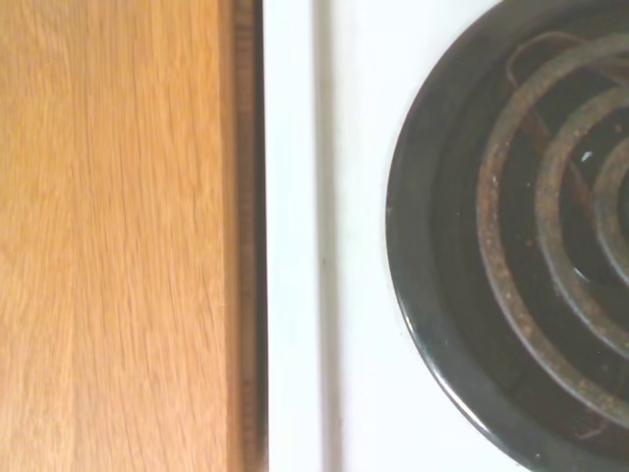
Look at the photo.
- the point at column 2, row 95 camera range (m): 0.187
